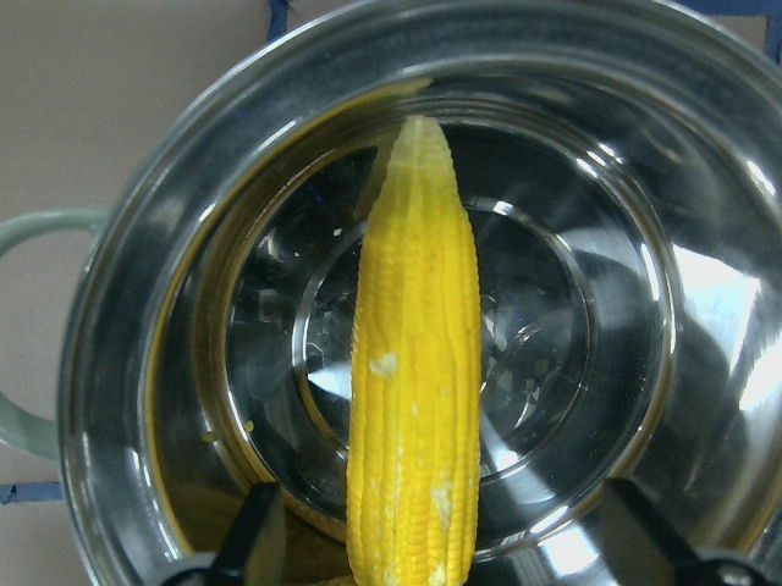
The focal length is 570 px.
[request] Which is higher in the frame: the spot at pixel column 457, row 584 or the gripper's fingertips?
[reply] The gripper's fingertips
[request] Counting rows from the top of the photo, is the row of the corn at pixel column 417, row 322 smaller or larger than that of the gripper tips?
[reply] Smaller
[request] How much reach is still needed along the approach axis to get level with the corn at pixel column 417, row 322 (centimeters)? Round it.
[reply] Approximately 4 centimeters
